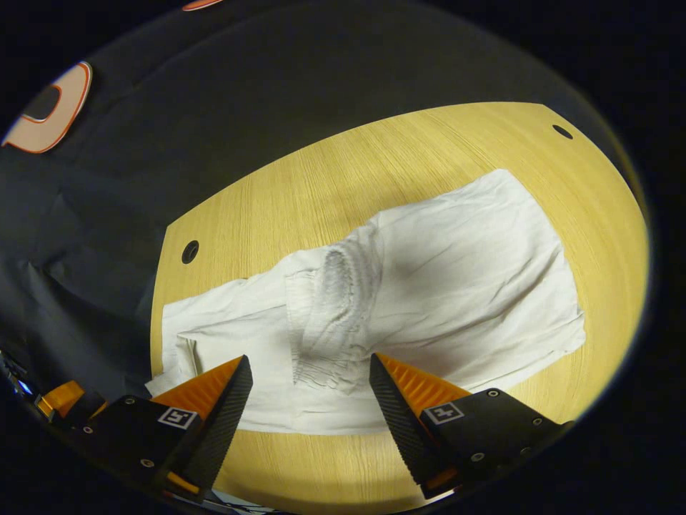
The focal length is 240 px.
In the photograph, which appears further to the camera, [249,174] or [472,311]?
[249,174]

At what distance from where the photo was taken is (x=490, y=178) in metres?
0.22

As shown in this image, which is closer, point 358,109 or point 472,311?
point 472,311

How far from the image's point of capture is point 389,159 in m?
0.34

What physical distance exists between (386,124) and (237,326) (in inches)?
18.59

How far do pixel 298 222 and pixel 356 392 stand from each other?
274 mm

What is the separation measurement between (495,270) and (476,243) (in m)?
0.04

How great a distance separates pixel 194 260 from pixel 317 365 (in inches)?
15.30

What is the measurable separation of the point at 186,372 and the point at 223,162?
438mm

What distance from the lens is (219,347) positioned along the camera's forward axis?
253 millimetres

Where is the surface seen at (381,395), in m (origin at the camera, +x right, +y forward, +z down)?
(0.027, 0.115, 0.094)

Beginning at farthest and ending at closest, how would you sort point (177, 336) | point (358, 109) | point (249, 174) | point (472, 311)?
1. point (249, 174)
2. point (358, 109)
3. point (177, 336)
4. point (472, 311)

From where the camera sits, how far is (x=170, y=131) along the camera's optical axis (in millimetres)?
242

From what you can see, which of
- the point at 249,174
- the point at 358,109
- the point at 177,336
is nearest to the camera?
the point at 177,336

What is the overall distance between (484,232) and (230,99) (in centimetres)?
39.2

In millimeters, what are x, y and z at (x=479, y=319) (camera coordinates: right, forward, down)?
(115, 159, 55)

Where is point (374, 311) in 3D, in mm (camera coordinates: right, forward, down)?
(30, 207, 56)

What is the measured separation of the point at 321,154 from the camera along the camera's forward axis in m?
0.40

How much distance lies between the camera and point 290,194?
378mm

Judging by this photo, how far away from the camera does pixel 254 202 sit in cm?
40.7

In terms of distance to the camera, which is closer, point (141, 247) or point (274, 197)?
point (274, 197)

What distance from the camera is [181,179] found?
0.37 metres

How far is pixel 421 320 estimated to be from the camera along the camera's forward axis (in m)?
0.18
